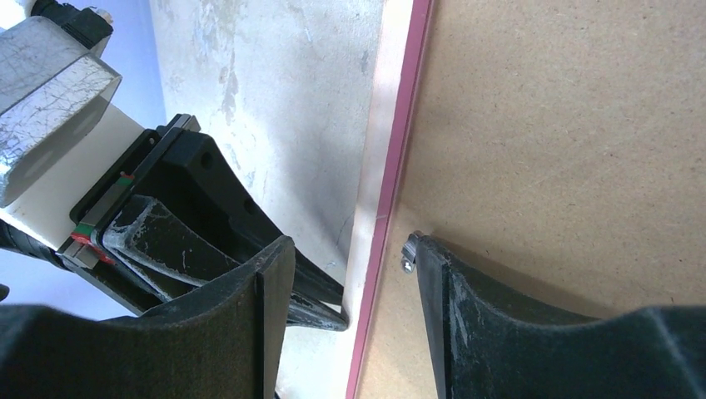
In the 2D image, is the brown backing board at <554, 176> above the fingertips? Yes.
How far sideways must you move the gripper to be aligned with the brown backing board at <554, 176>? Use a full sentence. The arm's lateral step to align the jaws with the brown backing board at <554, 176> is 6.1 centimeters right.
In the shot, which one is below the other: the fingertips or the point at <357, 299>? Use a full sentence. The point at <357, 299> appears below the fingertips in the shot.
